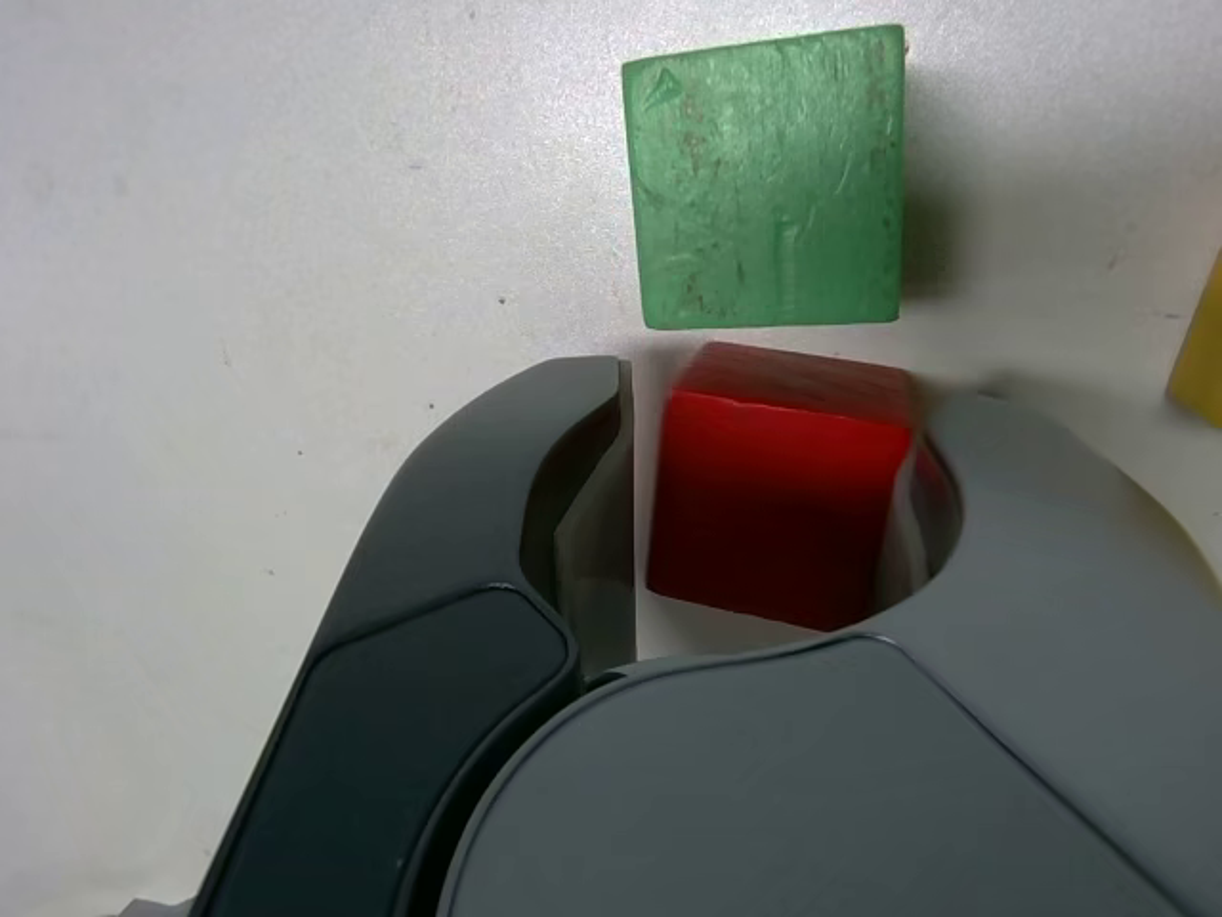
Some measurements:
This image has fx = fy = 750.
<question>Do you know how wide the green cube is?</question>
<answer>approximately 0.04m</answer>
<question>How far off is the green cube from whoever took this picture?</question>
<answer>approximately 0.10m</answer>
